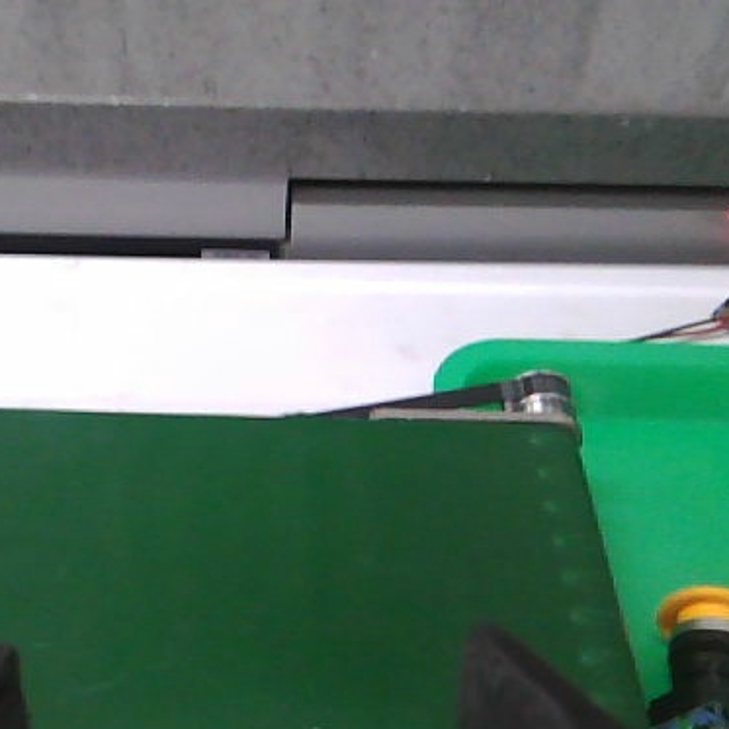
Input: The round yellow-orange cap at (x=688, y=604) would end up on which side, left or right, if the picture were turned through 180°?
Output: left
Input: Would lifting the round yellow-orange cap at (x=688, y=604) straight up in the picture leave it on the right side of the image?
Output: yes
